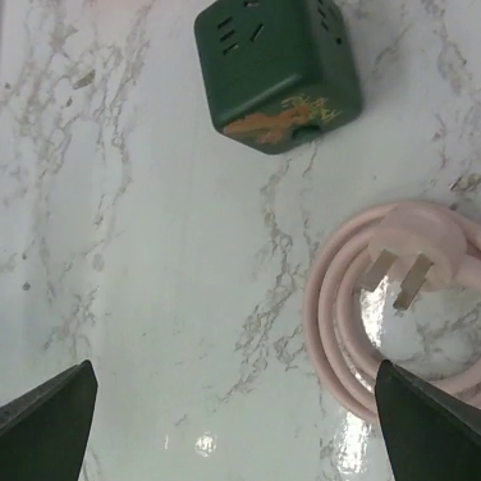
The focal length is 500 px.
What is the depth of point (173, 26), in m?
0.313
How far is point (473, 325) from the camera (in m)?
0.215
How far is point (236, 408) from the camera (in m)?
0.290
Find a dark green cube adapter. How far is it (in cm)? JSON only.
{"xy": [282, 81], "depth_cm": 20.3}
